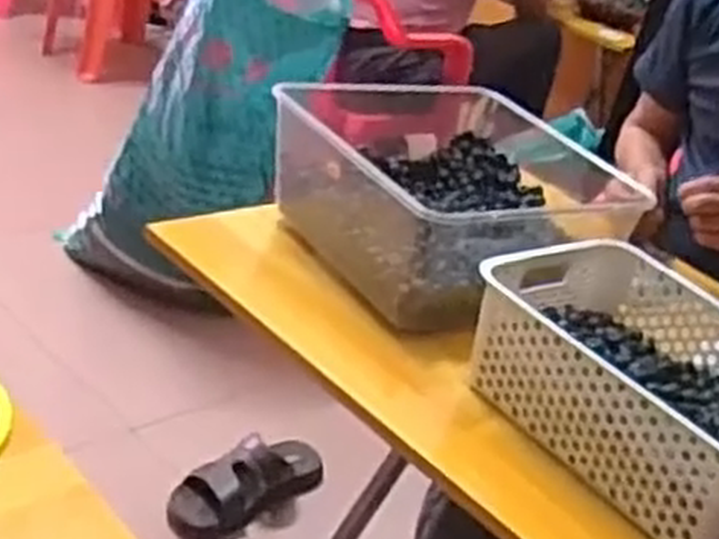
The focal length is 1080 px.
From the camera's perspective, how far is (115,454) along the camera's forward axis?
151.5 cm

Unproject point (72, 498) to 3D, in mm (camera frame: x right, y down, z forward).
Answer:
(-184, 147, 705)

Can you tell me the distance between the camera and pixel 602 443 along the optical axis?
33.32 inches

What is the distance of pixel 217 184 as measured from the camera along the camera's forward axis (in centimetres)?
173.5

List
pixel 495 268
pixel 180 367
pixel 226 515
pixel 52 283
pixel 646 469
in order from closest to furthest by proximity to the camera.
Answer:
pixel 646 469 → pixel 495 268 → pixel 226 515 → pixel 180 367 → pixel 52 283

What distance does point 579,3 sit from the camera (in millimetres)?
2535

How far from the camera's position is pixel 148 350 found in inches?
70.01

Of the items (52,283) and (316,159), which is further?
(52,283)

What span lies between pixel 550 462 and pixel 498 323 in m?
0.122

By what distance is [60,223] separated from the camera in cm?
209.7

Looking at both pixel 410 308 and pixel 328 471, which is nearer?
pixel 410 308

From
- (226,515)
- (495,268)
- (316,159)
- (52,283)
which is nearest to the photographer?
(495,268)

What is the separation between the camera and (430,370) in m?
0.997

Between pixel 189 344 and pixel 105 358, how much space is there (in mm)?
141

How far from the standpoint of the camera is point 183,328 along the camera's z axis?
1873 millimetres

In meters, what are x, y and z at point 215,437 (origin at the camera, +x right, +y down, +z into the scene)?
(-0.208, 0.243, 1.578)

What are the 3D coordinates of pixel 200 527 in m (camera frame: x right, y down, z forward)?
(-0.209, 0.340, 1.441)

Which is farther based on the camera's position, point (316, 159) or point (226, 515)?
point (226, 515)

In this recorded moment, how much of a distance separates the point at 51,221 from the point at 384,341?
1.249 metres

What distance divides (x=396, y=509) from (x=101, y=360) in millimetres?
635

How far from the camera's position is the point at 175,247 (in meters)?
1.073

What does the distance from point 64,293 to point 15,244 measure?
0.181 metres

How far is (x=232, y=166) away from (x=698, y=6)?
2.459 ft
